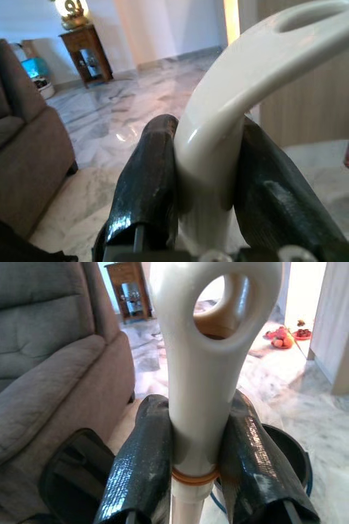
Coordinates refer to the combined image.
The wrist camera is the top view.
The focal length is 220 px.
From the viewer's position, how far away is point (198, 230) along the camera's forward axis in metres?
0.081

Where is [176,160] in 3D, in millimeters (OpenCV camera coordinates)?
(0, 10, 67)

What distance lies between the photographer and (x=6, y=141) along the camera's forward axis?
2.977ft

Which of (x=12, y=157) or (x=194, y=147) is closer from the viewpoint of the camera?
(x=194, y=147)

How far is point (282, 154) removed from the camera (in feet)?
0.216

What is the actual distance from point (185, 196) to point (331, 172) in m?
1.108

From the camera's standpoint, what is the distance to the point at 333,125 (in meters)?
1.022

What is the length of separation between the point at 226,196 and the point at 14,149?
1.106 m

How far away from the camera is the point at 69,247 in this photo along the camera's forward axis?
96.8cm

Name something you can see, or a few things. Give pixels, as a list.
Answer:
- dustpan handle (229, 103)

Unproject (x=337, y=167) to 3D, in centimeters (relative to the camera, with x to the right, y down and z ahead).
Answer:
(69.8, 17.3, 95.4)

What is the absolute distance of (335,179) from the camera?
3.005 feet

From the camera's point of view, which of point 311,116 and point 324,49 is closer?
point 324,49

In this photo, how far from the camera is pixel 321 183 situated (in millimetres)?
920

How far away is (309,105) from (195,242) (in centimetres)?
107.2

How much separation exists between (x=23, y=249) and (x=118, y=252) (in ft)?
3.355

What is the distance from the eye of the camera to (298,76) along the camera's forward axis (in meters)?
0.075
